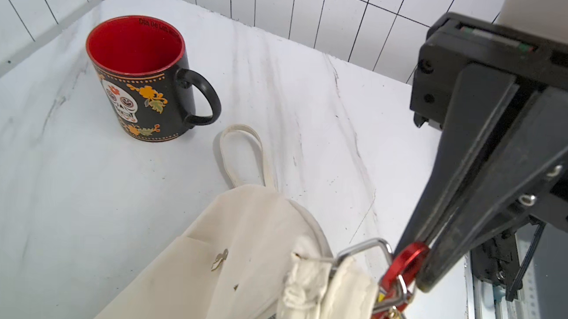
The camera is separated from the red-and-black mug by thirty-seven centimetres.
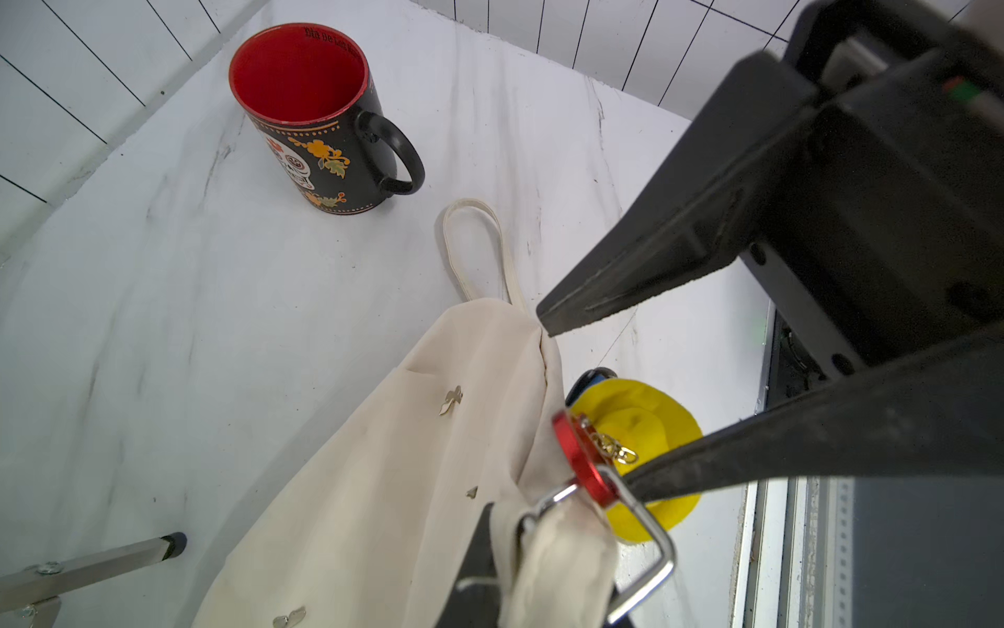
The camera is separated from the red-and-black mug by thirty-one centimetres.
